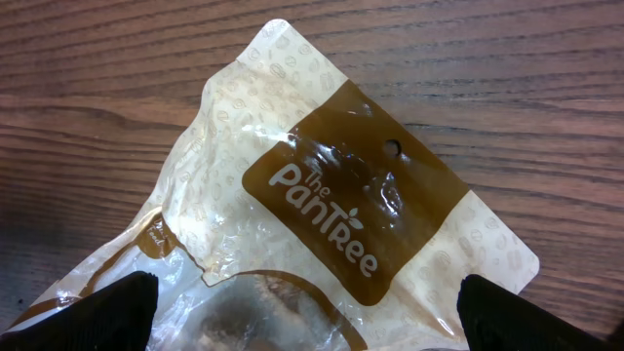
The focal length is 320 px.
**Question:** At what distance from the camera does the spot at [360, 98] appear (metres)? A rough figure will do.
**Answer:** 0.14 m.

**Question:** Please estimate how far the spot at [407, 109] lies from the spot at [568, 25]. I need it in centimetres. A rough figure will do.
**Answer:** 7 cm.

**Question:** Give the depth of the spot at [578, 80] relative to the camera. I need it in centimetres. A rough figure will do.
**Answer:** 12 cm.

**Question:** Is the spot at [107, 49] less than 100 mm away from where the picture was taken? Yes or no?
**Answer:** No.

